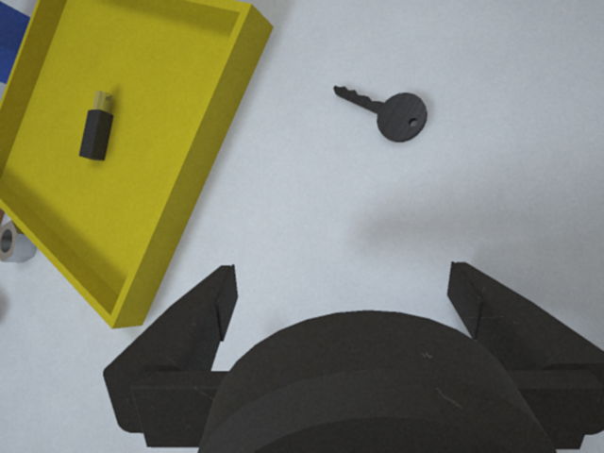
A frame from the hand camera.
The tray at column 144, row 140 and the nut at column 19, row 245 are 15.6 centimeters apart.
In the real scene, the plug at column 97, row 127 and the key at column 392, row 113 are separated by 22.2 centimeters, point to point.
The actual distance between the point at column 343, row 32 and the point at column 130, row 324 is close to 21.8 centimeters.
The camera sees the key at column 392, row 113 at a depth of 18.1 centimeters.
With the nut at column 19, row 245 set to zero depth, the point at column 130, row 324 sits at -7.5 centimeters.
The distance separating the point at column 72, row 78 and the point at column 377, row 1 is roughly 27.7 centimeters.
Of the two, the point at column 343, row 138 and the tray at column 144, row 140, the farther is the tray at column 144, row 140.
